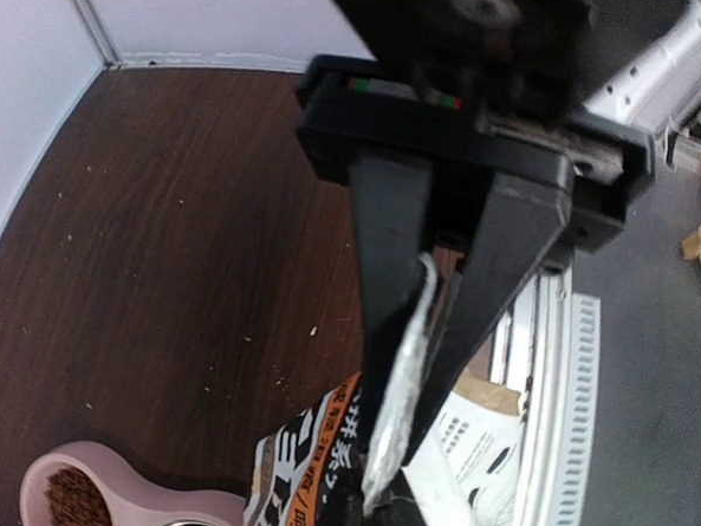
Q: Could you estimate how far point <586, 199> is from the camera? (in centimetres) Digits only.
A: 10
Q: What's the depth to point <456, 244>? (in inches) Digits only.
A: 5
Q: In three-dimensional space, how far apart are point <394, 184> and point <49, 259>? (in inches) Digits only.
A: 21
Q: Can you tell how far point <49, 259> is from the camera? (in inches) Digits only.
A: 17
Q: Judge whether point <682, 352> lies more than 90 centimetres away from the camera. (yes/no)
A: no
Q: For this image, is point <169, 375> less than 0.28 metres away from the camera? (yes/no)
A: no
